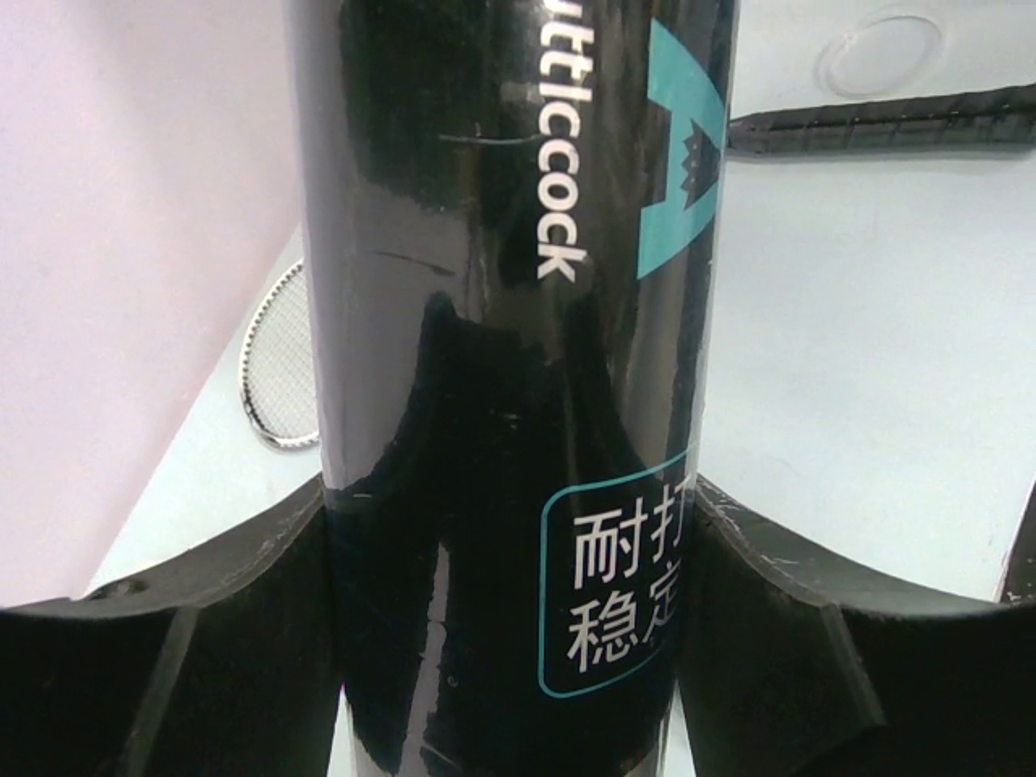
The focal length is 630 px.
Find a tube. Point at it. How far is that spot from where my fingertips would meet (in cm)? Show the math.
Where the fingertips would meet: at (515, 468), depth ≈ 14.9 cm
Tube: at (509, 157), depth ≈ 7.1 cm
Ahead = object depth − fingertip depth = 7.1 − 14.9 = -7.8 cm
Right of the fingertips ≈ 0.0 cm
Down from the fingertips ≈ -4.4 cm
Straight-line distance = √(ahead² + right² + down²) = √((-7.8)² + 0.0² + (-4.4)²) = 9.0 cm
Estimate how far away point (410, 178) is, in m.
0.073
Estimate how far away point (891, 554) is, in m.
0.294
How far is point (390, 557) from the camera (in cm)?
9.1
